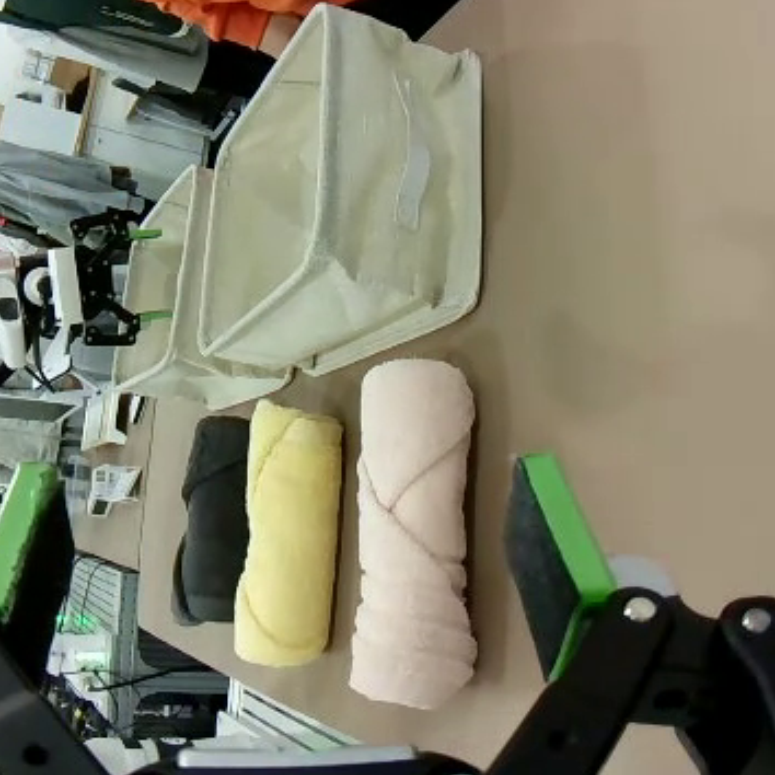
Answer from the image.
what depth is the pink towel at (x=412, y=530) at 458 millimetres
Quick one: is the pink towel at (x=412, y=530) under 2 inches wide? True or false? false
